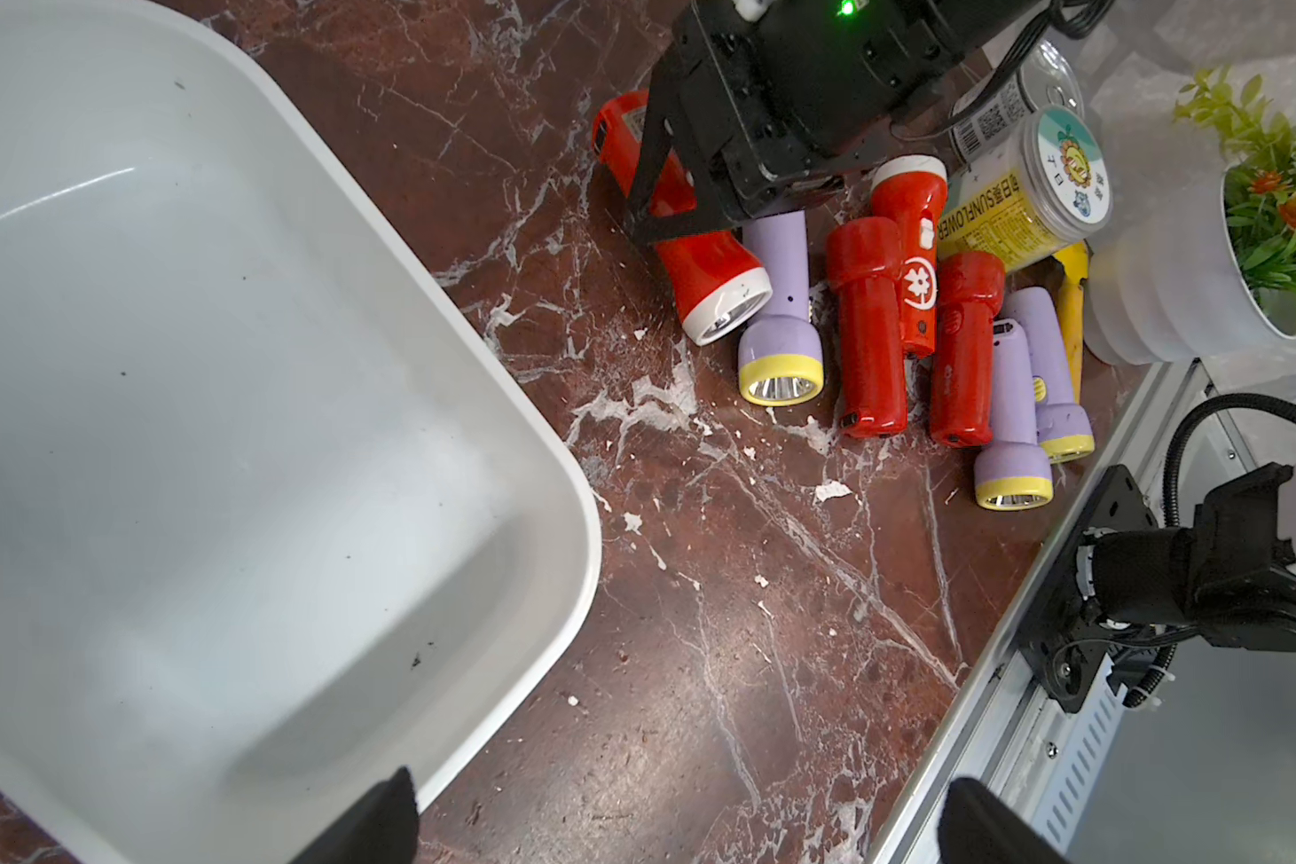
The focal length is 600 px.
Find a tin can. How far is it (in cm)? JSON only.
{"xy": [1032, 197], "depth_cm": 38.2}
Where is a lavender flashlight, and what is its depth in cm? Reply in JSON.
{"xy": [779, 341], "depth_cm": 31.1}
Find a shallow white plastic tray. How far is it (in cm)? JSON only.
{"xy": [216, 519], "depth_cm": 22.2}
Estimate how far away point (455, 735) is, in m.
0.200
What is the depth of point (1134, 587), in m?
0.414
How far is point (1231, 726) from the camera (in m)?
0.523
